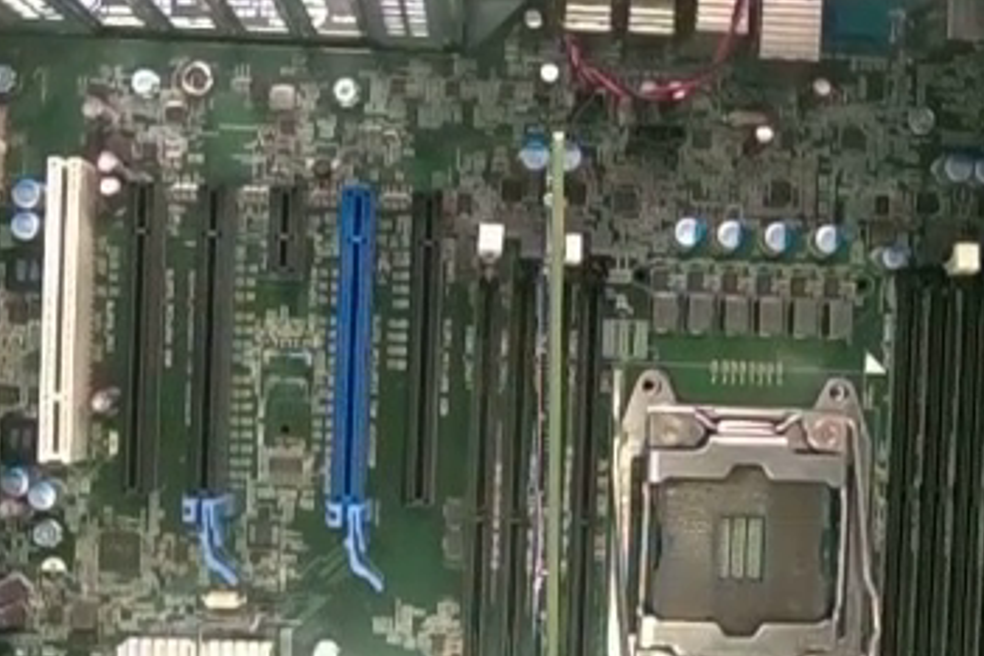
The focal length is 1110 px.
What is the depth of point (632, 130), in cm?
32.6
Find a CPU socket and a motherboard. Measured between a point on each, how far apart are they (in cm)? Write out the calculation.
CPU socket: pixel (744, 592), depth ≈ 32.8 cm
Motherboard: pixel (413, 388), depth ≈ 32.5 cm
Gap in the image plane ≈ 11.5 cm
Depth gap = 32.8 - 32.5 = 0.3 cm
Straight-line distance = √(gap in the image plane² + depth gap²) = √(11.5² + 0.3²) = 11.5 cm
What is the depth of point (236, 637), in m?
0.33
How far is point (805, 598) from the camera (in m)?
0.33
